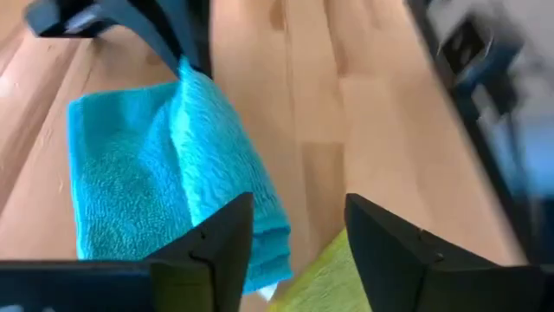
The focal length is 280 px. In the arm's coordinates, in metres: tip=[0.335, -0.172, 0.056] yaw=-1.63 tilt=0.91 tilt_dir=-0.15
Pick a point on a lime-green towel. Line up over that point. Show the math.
Lime-green towel: pixel (325, 290)
Spot straight below the gripper: (283, 252)
Error right in the image ≈ 0.024 m
Error up in the image ≈ -0.022 m
Image right, in the arm's axes = (cos(yaw), sin(yaw)) = (cos(-1.63), sin(-1.63)) = (-0.059, -0.998)
Image up, in the arm's axes = (-sin(yaw), cos(yaw)) = (0.998, -0.059)
Move = error right * image right + error up * image up = 0.024 * (-0.059, -0.998) + (-0.022) * (0.998, -0.059) = (-0.023, -0.023) m
New position = tip + move = (0.335, -0.172) + (-0.023, -0.023) = (0.312, -0.195) m
Length of the move = sqrt((-0.023)^2 + (-0.023)^2) = 0.033 m
Lined up to begin with (within 0.02 m)? 0.033 >= 0.02, so no
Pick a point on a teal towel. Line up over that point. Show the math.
Teal towel: pixel (164, 159)
Spot straight below the gripper: (283, 252)
Error right in the image ≈ -0.078 m
Error up in the image ≈ 0.052 m
Image right, in the arm's axes = (cos(yaw), sin(yaw)) = (cos(-1.63), sin(-1.63)) = (-0.059, -0.998)
Image up, in the arm's axes = (-sin(yaw), cos(yaw)) = (0.998, -0.059)
Move = error right * image right + error up * image up = -0.078 * (-0.059, -0.998) + 0.052 * (0.998, -0.059) = (0.056, 0.075) m
New position = tip + move = (0.335, -0.172) + (0.056, 0.075) = (0.391, -0.097) m
Length of the move = sqrt(0.056^2 + 0.075^2) = 0.094 m
Lined up to begin with (within 0.02 m)? 0.094 >= 0.02, so no
